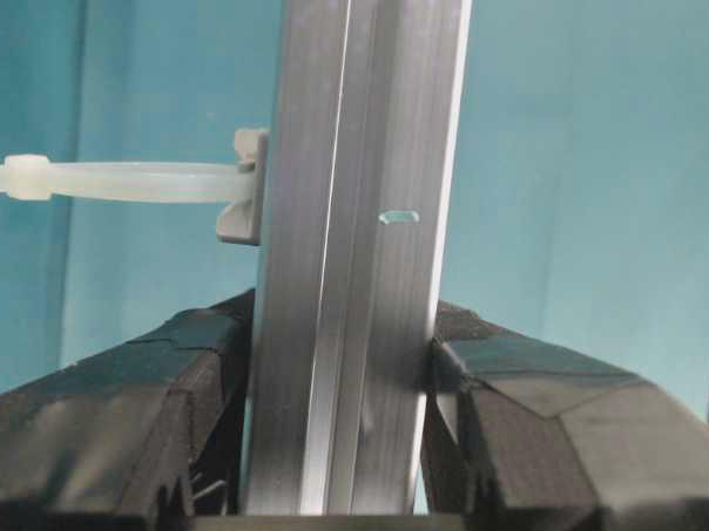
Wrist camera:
[request] Depth estimate for the rail located at [359, 274], please. A rough figure will do.
[reply] 12cm
[request] Of point [287, 392] and point [596, 252], which one is farther from the camera?
[reply] point [596, 252]
[request] Report the depth value at point [166, 291]. A rough figure will do.
[reply] 46cm
[request] Checking: how far is point [152, 63] from my camera right now? A rough figure will do.
[reply] 46cm
[request] distance from point [287, 392] to the rail located at [359, 274]? A rough figure will do.
[reply] 2cm
[request] How much distance separates the camera from point [42, 324]? A rough figure will do.
[reply] 45cm
[request] From this vantage point, how far off is point [269, 328]? A rough figure will do.
[reply] 11cm
